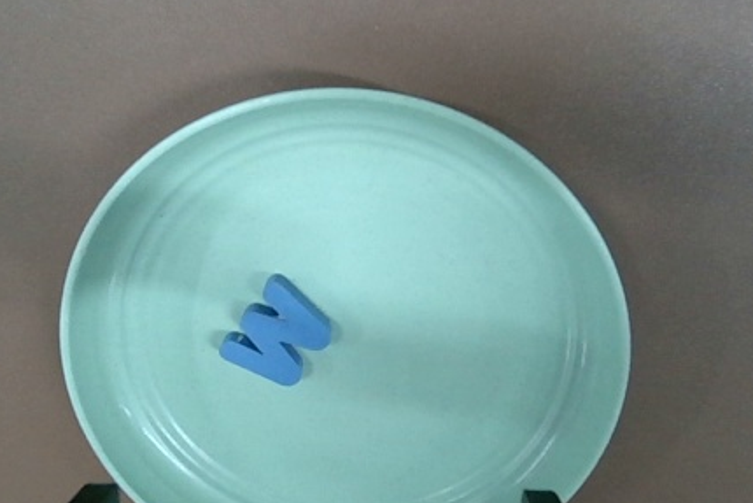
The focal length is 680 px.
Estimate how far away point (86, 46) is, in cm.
22.6
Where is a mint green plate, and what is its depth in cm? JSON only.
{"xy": [466, 382], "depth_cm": 26.5}
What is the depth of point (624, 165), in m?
0.237
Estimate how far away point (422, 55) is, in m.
0.225
